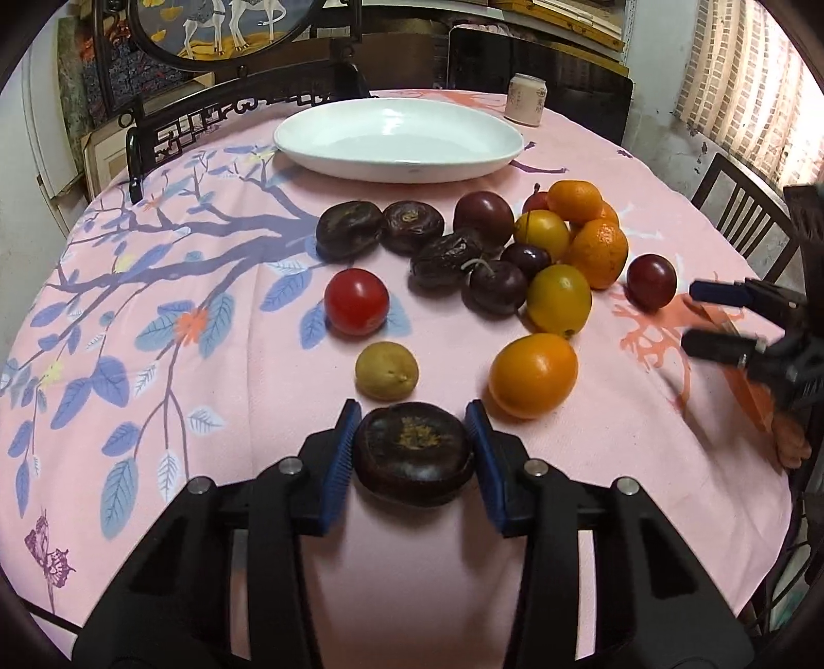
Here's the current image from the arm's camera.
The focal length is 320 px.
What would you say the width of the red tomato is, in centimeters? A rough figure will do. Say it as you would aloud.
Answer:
Three centimetres.
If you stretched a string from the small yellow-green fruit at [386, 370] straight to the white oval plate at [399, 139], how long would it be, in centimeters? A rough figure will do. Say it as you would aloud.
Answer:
Thirty centimetres.
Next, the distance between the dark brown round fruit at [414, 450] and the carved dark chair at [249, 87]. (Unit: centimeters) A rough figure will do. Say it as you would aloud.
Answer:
Fifty centimetres.
